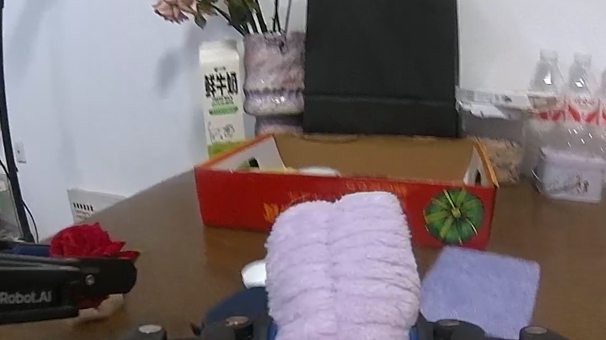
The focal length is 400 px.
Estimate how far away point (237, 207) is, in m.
0.431
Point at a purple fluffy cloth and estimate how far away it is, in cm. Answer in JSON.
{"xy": [343, 278], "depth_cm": 10.9}
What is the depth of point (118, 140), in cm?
98.4
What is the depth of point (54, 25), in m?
0.942
